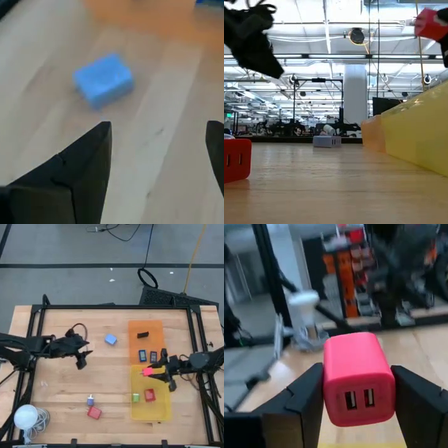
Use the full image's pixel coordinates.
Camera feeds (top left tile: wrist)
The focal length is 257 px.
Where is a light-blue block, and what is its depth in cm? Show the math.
Location: (105, 80)
Endpoints: (80, 93), (129, 67)
Span in the image = √((129 - 80)² + (93 - 67)²) = 55 px
True span ≈ 6.1 cm
Depth = focal length · true span / span in the image = 257 · 6.1 / 55 = 28.5 cm
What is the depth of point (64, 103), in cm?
30.2
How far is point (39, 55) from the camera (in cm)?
34.5
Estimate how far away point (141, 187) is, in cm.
25.9
